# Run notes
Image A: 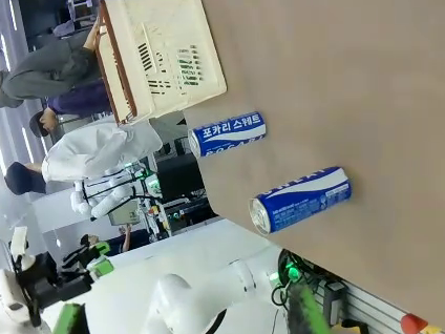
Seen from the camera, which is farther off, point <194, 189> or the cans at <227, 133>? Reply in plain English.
Of point <194, 189> and the cans at <227, 133>, the more remote from the camera is point <194, 189>.

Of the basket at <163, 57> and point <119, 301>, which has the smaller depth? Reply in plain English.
Between the basket at <163, 57> and point <119, 301>, the one that comes first in depth is the basket at <163, 57>.

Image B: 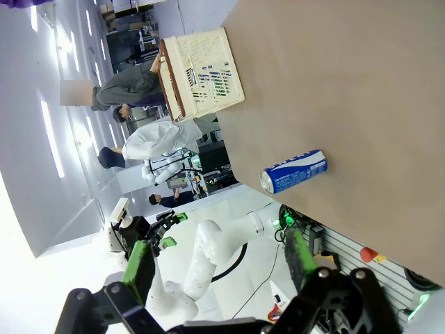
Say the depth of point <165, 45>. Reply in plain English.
From the viewpoint of this photo, point <165, 45> is 0.67 meters away.

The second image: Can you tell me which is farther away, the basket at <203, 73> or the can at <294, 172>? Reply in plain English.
Comparing the basket at <203, 73> with the can at <294, 172>, the object at greater depth is the basket.

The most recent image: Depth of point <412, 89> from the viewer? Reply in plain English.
Seen from the camera, point <412, 89> lies at a depth of 0.24 meters.

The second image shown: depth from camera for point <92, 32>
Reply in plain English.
Point <92, 32> has a depth from the camera of 5.28 meters.

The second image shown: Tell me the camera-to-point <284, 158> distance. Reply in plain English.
Point <284, 158> sits 0.65 meters from the camera.

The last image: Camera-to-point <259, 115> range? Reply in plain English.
Point <259, 115> lies at roughly 0.71 meters from the camera.

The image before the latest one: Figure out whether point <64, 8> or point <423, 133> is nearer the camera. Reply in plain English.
When point <423, 133> and point <64, 8> are compared by distance to the camera, the closer is point <423, 133>.

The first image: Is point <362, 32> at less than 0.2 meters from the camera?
Nope

